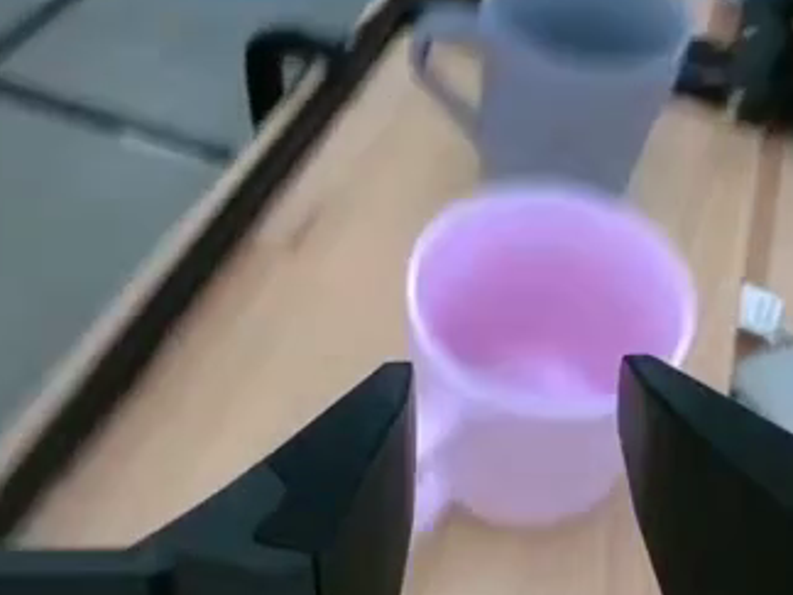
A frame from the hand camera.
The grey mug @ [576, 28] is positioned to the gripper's right.
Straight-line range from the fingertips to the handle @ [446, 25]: 10 in.
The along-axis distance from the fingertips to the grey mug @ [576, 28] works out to 11 in.
